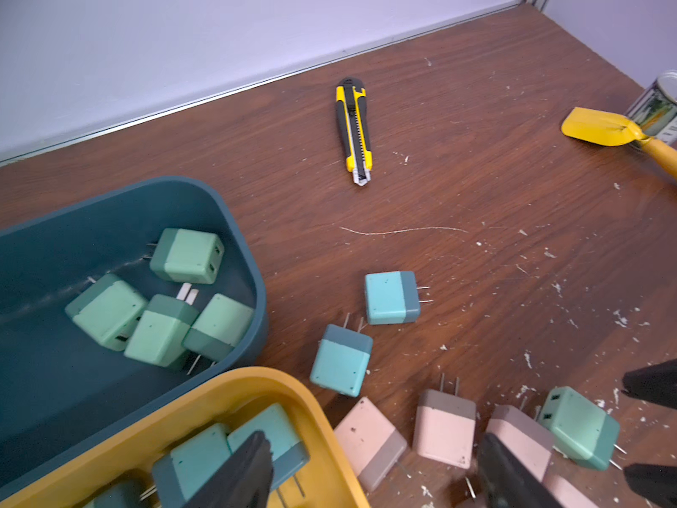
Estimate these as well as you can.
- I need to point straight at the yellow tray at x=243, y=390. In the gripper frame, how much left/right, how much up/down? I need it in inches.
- It's 3.3 inches to the left and 2.5 inches down in the gripper's frame.
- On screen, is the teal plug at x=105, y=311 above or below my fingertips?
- The teal plug at x=105, y=311 appears above the fingertips in the image.
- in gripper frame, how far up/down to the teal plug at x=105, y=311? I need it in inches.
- In the gripper's own frame, the vertical correction needed to align with the teal plug at x=105, y=311 is 1.4 inches down.
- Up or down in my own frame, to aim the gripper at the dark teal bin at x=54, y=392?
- It's down.
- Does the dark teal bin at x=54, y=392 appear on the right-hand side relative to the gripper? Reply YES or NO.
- NO
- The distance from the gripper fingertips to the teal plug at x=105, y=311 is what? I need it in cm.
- The gap is 24.2 centimetres.
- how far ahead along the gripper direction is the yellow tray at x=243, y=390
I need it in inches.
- 3.0 inches in the pointing direction.
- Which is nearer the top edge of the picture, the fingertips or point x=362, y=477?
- The fingertips are closer to the top edge than point x=362, y=477.
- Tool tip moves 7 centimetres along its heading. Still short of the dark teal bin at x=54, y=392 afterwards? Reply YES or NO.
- YES
